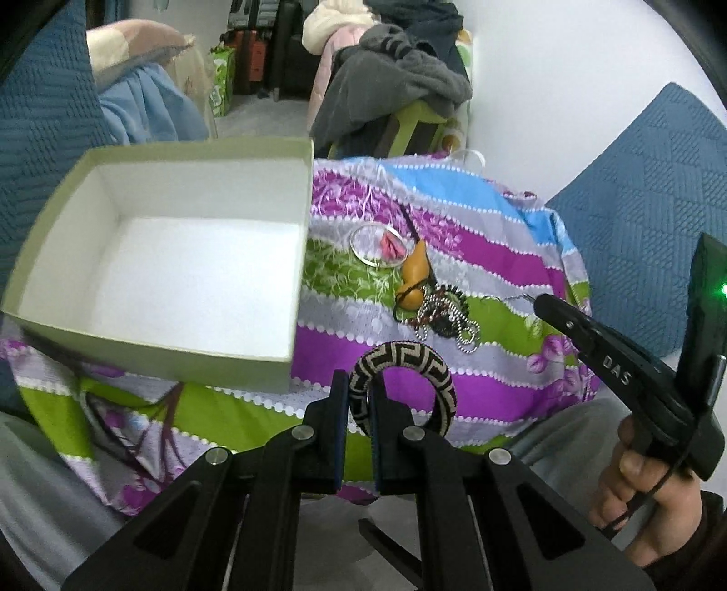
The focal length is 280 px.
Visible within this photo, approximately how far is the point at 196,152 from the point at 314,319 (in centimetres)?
18.3

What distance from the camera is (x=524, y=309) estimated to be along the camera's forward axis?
345mm

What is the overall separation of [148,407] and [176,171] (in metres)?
0.208

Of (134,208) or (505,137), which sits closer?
(134,208)

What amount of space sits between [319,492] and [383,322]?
7.78 inches

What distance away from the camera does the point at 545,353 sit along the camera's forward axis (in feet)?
0.991

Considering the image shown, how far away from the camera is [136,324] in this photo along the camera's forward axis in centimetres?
20.0

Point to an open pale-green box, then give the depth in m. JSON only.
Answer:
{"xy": [173, 259], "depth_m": 0.239}

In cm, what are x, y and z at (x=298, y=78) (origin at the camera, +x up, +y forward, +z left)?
(119.2, 109.9, 30.7)

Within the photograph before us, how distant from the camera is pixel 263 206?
0.259 metres

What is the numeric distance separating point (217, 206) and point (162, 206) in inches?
2.71

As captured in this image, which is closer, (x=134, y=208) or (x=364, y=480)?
(x=364, y=480)

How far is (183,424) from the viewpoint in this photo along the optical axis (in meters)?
0.178

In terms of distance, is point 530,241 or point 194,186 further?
point 530,241

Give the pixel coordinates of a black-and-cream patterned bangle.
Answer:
[423, 368]

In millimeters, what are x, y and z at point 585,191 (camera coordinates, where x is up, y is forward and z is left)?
(202, 343, -405)

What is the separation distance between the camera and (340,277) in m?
0.273

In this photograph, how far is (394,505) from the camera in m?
0.528

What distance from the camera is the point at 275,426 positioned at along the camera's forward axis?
7.81 inches
